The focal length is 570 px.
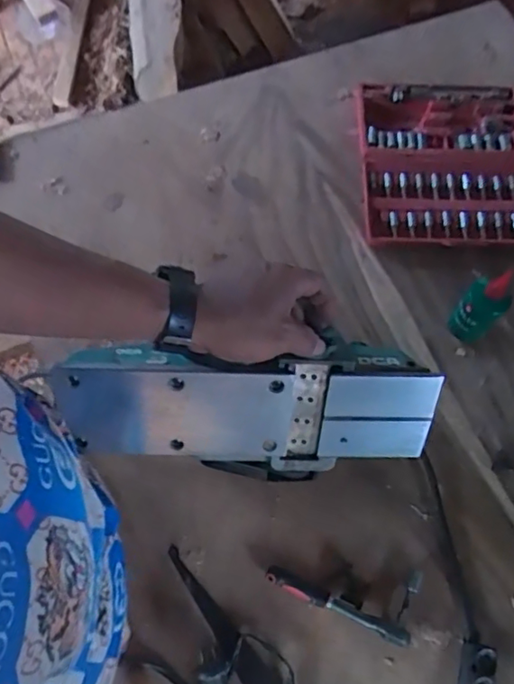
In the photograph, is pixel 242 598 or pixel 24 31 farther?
pixel 24 31

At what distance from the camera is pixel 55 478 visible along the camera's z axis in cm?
33.4

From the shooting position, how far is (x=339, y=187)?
2.548 feet

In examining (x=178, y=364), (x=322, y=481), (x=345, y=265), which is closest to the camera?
(x=178, y=364)

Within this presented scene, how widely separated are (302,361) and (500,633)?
343mm

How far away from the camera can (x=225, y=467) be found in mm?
582

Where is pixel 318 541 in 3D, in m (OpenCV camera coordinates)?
(0.064, 0.208, 0.581)

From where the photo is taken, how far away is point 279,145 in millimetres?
809

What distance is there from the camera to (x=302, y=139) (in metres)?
0.814

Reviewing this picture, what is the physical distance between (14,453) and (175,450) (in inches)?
9.59

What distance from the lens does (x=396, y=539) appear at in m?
0.589

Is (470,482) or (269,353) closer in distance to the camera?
(269,353)

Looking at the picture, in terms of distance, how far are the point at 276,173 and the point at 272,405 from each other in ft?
1.269

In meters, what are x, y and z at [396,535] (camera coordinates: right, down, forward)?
(0.147, 0.205, 0.590)

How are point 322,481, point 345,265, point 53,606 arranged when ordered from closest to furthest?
1. point 53,606
2. point 322,481
3. point 345,265

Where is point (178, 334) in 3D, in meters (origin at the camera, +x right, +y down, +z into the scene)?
(-0.058, -0.005, 0.427)

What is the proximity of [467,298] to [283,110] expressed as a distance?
1.362 feet

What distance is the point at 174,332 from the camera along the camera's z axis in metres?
0.426

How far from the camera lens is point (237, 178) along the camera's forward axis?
780mm

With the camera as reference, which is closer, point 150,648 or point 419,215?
point 150,648

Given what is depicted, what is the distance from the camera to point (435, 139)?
794 millimetres

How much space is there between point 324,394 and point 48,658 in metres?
0.321

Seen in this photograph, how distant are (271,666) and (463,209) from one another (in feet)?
1.933
